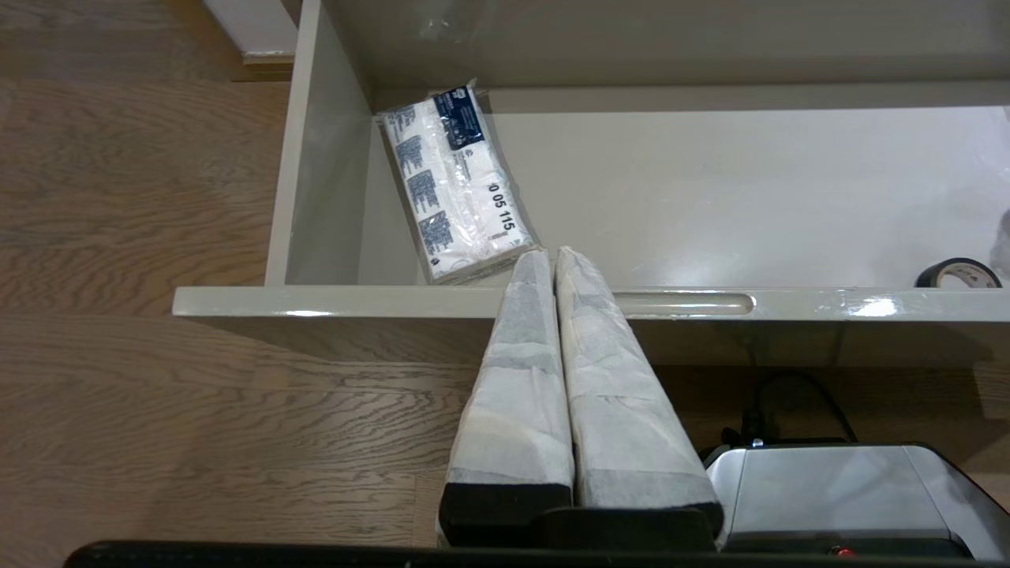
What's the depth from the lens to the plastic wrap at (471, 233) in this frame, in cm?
The camera is 49.0 cm from the plastic wrap at (471, 233).
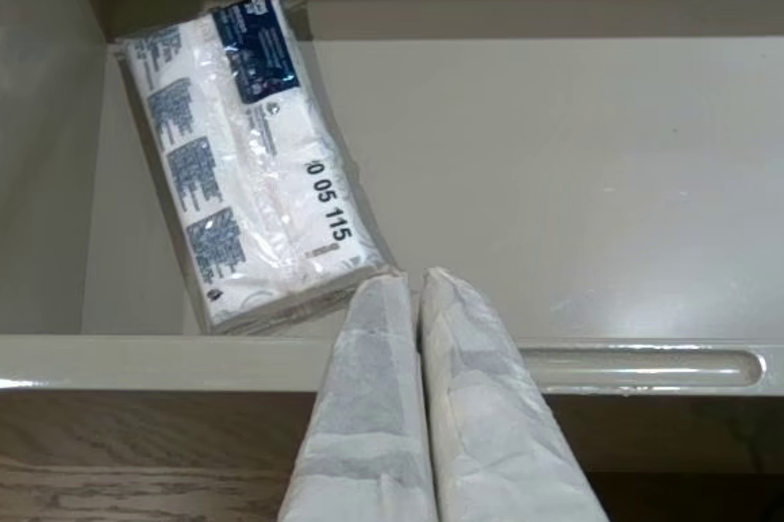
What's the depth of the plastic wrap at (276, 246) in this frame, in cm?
The camera is 48.9 cm from the plastic wrap at (276, 246).
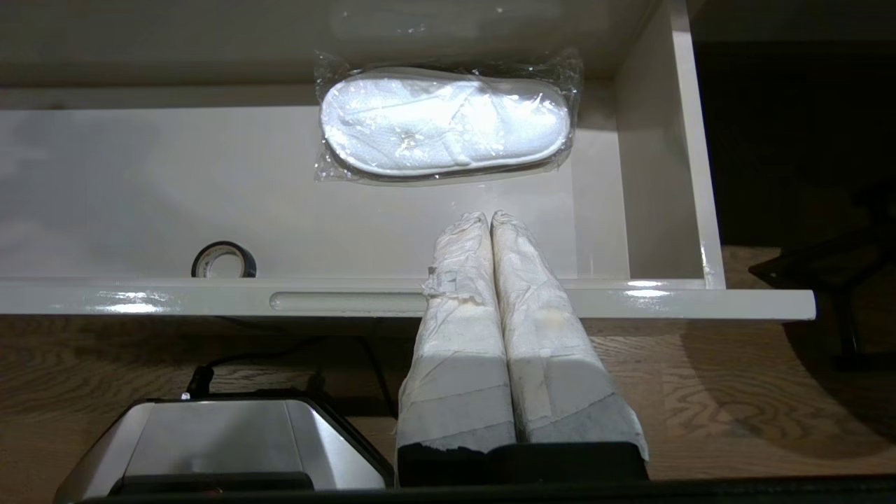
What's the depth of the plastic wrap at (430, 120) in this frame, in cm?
The camera is 49.8 cm from the plastic wrap at (430, 120).
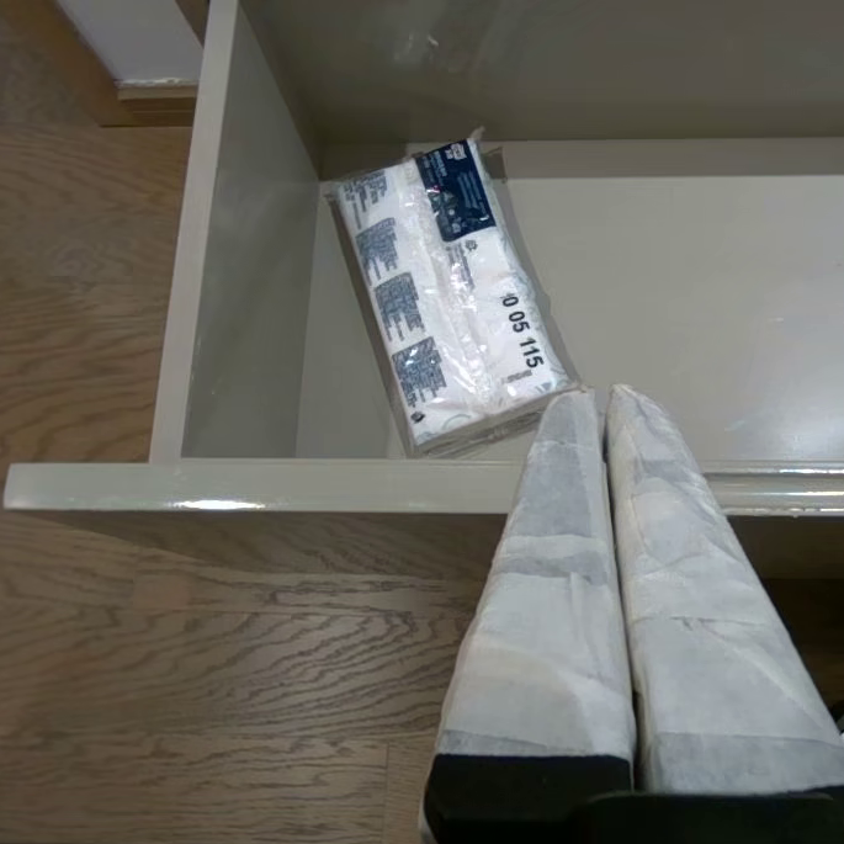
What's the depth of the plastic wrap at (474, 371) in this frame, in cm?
The camera is 48.7 cm from the plastic wrap at (474, 371).
